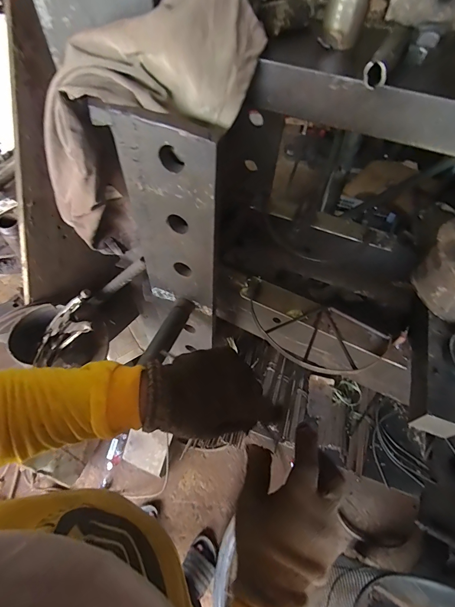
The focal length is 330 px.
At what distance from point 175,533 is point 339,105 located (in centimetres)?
131.4

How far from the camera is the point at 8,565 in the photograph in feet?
0.585

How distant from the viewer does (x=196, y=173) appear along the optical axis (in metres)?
0.358

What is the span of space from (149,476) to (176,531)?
212 mm

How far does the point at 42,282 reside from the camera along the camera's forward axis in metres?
0.579

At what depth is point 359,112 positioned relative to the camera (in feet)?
1.076

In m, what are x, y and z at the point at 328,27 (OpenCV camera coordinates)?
(0.103, -0.283, 0.335)

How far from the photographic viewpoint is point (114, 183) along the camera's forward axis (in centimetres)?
47.7

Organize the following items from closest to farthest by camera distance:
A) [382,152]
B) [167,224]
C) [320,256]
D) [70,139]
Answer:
[70,139], [167,224], [320,256], [382,152]

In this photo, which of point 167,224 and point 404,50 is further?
point 167,224

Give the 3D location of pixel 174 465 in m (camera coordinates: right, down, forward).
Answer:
(-0.201, 0.620, 1.247)

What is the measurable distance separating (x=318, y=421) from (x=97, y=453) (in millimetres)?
839

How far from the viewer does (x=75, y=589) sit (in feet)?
0.657

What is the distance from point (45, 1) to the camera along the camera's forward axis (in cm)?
35.4

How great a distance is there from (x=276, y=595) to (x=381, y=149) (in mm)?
2587

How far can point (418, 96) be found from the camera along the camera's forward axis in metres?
0.296

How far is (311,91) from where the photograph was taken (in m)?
0.328

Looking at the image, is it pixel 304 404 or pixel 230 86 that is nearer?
pixel 230 86

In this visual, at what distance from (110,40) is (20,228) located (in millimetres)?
373

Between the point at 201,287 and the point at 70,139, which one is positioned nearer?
the point at 70,139

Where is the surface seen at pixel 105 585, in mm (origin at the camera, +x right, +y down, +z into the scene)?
(-79, 182, 211)

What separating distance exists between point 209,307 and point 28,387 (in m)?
0.313

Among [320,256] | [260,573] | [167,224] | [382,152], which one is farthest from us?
[382,152]
